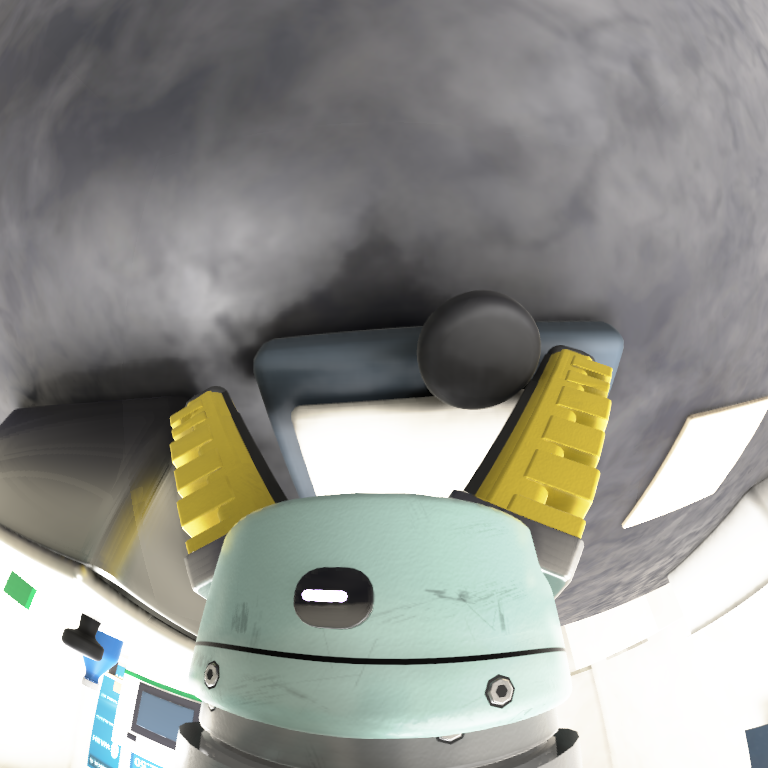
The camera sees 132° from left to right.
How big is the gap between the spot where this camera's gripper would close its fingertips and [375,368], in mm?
12

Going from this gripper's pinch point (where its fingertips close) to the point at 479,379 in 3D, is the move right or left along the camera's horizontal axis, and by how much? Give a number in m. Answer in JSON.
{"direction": "right", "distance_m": 0.026}

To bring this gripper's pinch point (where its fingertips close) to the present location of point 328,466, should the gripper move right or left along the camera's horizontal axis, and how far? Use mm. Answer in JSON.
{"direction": "left", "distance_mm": 23}

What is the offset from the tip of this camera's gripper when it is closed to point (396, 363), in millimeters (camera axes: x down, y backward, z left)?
(-13, -1, -4)

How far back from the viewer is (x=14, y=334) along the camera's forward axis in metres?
0.12

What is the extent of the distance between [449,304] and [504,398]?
0.108 feet

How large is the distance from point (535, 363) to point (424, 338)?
0.03m

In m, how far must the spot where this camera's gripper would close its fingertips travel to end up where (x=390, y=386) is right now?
0.008

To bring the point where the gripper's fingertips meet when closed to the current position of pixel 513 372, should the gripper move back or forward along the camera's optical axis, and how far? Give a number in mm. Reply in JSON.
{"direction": "back", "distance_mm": 29}

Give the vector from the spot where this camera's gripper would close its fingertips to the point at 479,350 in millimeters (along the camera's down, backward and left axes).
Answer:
(-15, 33, -25)

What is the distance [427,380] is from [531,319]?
1.30 inches

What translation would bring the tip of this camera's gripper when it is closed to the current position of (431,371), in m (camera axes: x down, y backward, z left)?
(-0.009, 0.030, -0.012)

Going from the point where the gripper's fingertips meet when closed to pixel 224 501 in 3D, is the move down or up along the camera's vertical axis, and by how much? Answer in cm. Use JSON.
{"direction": "down", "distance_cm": 2.1}

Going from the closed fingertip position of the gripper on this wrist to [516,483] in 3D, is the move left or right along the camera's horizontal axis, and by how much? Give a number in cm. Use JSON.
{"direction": "right", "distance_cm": 2.7}

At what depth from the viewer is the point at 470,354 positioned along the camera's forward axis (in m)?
0.09

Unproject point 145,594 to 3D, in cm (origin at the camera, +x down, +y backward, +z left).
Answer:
(7.7, -8.2, 8.7)

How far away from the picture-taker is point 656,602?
1.13 m

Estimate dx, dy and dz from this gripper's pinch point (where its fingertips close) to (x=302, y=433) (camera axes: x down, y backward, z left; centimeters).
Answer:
(1.3, -0.6, 3.2)

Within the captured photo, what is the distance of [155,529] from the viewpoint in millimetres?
99

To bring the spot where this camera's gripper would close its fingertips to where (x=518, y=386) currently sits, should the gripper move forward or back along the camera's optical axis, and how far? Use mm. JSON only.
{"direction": "back", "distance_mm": 27}
